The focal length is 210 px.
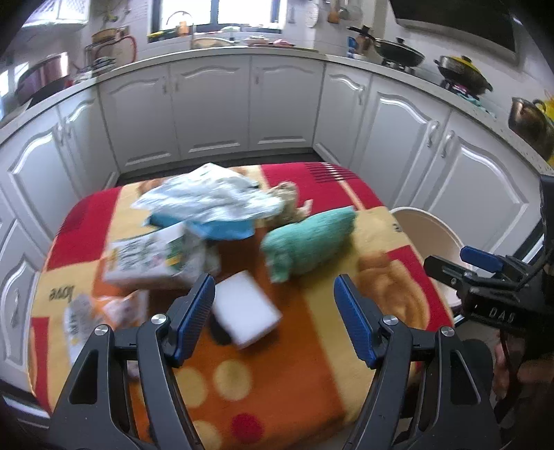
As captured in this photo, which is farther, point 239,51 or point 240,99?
point 240,99

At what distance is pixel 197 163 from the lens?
1.291m

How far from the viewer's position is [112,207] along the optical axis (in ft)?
0.908

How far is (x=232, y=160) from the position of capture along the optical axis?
4.437 feet

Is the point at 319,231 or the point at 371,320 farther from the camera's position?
the point at 319,231

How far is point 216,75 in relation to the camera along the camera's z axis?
923 millimetres

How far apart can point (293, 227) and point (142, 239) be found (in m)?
0.139

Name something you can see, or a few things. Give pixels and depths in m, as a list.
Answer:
- table [311,381]: 0.146 m
- white block [245,313]: 0.155 m

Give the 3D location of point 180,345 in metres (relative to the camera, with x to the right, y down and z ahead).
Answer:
(-0.035, 0.045, 0.066)

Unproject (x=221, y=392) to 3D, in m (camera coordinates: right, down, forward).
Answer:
(-0.043, 0.137, 0.134)

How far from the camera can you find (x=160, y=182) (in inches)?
12.85

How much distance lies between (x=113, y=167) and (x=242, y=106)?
2.940ft

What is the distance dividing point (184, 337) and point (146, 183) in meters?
0.336

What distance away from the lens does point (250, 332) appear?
0.148 metres

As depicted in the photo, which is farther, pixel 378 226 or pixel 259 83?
pixel 259 83

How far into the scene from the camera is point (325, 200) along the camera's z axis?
31.3cm

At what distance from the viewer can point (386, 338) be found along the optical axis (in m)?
0.067

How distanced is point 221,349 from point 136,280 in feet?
0.314
